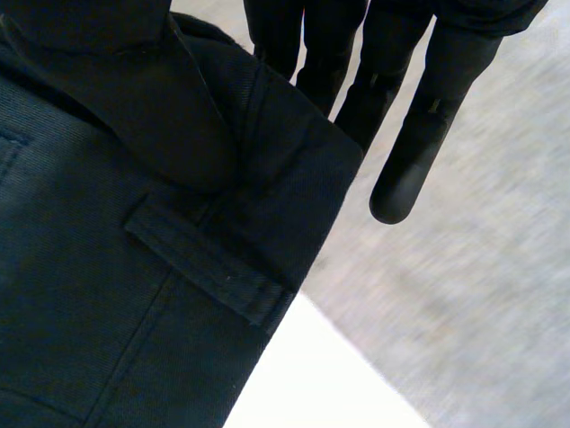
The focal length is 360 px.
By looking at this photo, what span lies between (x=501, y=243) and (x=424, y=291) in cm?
13.8

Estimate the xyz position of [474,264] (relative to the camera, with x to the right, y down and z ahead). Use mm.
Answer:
(297, 80, 556)

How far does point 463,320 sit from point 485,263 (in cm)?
9.9

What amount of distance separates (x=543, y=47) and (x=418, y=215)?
29.9 centimetres

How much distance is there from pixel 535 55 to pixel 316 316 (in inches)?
20.99

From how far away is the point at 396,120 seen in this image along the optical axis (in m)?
0.582

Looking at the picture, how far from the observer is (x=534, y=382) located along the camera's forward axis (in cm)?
53.8

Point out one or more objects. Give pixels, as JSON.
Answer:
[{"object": "waistband", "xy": [197, 342]}]

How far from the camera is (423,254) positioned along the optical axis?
1.903 feet

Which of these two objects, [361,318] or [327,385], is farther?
[361,318]

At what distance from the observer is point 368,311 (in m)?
0.615

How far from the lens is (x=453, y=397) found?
57.7 cm

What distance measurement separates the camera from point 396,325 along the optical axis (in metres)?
0.600

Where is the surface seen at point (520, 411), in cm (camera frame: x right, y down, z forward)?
(36.3, 30.5, 54.7)

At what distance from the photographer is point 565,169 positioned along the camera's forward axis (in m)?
0.510

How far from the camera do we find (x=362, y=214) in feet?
1.995
